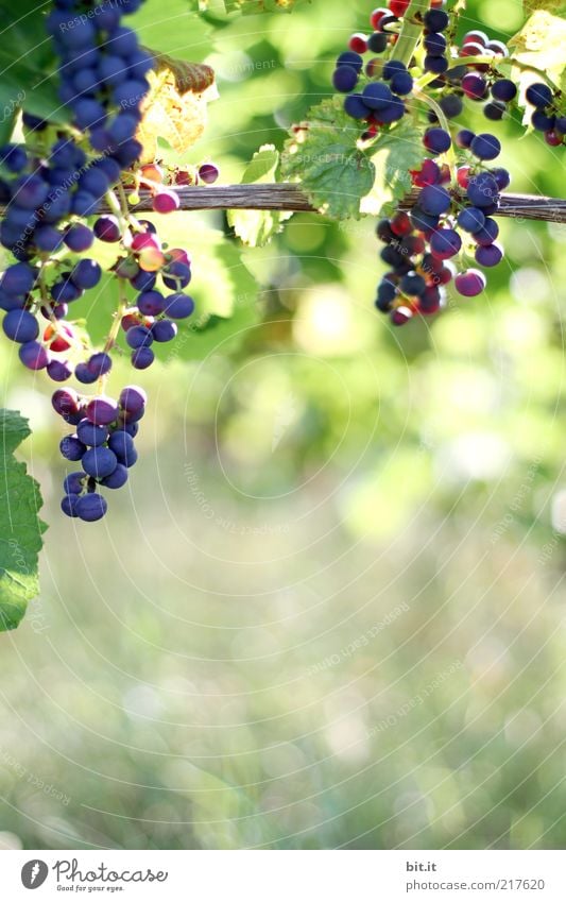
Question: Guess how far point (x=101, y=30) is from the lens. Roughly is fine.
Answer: about 60 cm

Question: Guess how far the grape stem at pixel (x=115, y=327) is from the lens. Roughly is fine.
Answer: about 64 cm

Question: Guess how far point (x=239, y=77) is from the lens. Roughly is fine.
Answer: about 101 cm

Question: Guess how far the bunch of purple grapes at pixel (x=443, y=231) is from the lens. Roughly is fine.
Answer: about 70 cm

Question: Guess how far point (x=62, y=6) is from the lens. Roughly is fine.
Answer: about 60 cm

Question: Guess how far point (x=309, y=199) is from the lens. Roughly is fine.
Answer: about 67 cm

